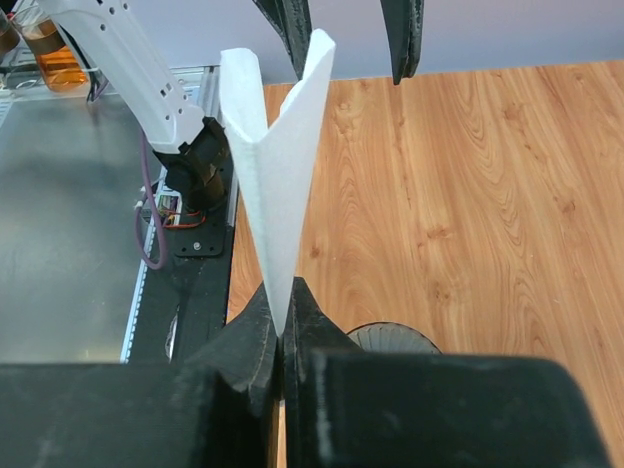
> What's the spacing between the jaw tips and the paper near (260, 164)? Reply in plain English.
Looks like 71 mm.
